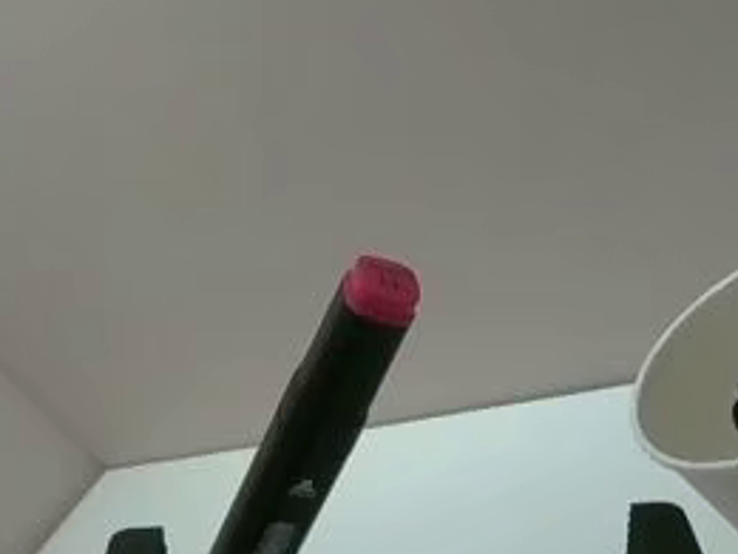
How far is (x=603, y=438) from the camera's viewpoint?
1.793 ft

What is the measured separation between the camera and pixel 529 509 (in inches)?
21.74

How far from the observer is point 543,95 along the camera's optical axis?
0.47m

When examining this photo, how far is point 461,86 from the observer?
1.584 feet

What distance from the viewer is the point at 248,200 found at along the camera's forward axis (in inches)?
24.20

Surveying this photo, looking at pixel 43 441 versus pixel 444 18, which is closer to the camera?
pixel 444 18

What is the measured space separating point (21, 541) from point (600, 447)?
49.7 centimetres

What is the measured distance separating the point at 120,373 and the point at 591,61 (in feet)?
1.70

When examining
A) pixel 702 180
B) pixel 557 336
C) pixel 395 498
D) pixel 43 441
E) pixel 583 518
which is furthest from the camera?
pixel 43 441

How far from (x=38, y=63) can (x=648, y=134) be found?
1.118ft

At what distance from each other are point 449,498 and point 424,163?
186 millimetres

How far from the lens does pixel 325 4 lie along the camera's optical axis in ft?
1.59

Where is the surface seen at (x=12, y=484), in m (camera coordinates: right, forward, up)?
(-0.270, 0.854, -0.157)

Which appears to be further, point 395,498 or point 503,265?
point 395,498

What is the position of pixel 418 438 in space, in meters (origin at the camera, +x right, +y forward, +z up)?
(0.029, 0.658, -0.094)

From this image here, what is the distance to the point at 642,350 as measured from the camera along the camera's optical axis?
0.56 meters

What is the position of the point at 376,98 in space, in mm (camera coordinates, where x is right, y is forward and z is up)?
(3, 513, 83)

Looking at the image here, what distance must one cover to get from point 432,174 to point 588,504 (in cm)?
17.1

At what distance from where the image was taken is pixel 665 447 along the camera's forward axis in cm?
31.7

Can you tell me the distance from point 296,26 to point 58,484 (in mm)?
509

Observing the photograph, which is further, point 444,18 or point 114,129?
point 114,129

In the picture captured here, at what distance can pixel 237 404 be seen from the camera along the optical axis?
2.640 ft

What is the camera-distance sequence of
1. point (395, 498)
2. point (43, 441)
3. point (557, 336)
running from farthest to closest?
1. point (43, 441)
2. point (395, 498)
3. point (557, 336)
